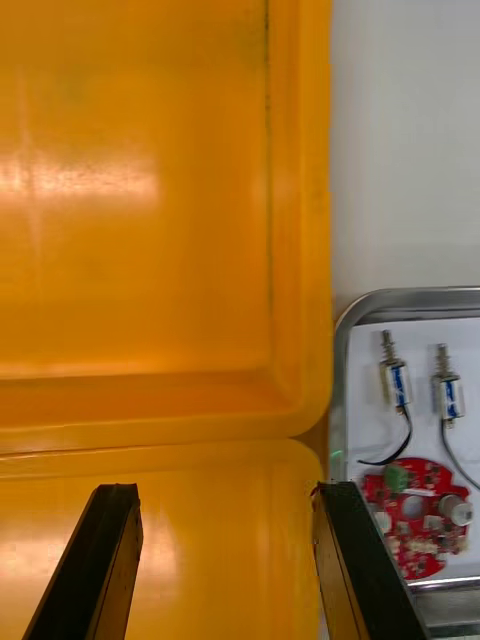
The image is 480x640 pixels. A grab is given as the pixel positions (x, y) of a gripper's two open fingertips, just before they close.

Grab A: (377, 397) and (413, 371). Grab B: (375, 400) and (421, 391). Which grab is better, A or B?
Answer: B

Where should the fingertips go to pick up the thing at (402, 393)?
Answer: [[370, 390], [422, 379]]

